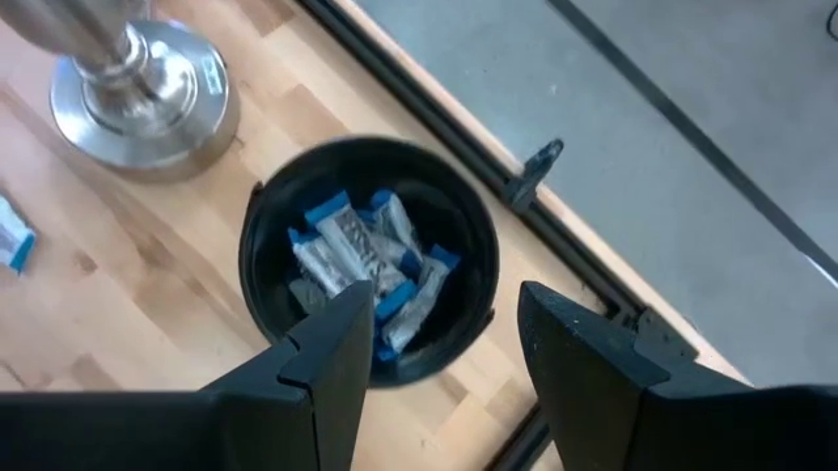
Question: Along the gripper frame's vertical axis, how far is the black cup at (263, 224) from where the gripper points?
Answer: 0.030 m down.

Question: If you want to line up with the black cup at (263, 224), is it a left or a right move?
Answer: Left.

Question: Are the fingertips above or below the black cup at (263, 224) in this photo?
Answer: Below.

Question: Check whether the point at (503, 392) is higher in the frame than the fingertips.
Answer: No.

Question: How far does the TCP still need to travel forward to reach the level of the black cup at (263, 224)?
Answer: 0.145 m.

